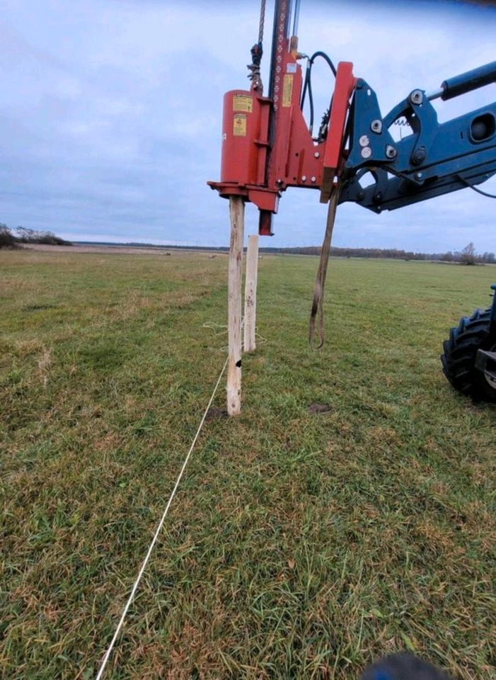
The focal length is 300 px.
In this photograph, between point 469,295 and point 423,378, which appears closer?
point 423,378

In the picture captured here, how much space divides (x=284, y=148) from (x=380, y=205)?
0.83m

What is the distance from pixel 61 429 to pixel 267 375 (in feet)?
7.63

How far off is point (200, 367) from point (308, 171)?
9.16ft

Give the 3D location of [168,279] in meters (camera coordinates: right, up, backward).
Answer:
(-3.62, 2.74, -13.69)

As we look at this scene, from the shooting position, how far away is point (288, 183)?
6.91 feet

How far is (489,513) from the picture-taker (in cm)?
202

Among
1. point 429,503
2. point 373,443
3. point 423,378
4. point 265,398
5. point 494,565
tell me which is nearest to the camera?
point 494,565

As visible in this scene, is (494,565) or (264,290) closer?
(494,565)

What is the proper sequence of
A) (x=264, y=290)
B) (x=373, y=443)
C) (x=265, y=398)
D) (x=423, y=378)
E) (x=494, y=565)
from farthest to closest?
(x=264, y=290)
(x=423, y=378)
(x=265, y=398)
(x=373, y=443)
(x=494, y=565)

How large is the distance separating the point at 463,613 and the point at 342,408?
1934 millimetres

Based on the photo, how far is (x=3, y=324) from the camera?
5.80 m

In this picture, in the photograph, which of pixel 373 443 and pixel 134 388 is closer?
pixel 373 443

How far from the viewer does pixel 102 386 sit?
3498 mm

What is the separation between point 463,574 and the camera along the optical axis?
164 centimetres

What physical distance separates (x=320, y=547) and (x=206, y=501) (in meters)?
0.76

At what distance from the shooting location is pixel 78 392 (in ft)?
10.9

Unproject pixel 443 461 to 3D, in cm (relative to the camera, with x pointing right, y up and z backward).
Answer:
(165, -102, -255)

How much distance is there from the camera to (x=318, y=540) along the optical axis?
179 centimetres

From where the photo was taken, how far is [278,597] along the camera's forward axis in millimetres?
1500

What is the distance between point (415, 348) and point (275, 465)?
14.5 ft

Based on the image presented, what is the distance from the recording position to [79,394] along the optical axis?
10.8 ft

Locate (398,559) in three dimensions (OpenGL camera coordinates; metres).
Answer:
(0.85, -1.24, -1.71)
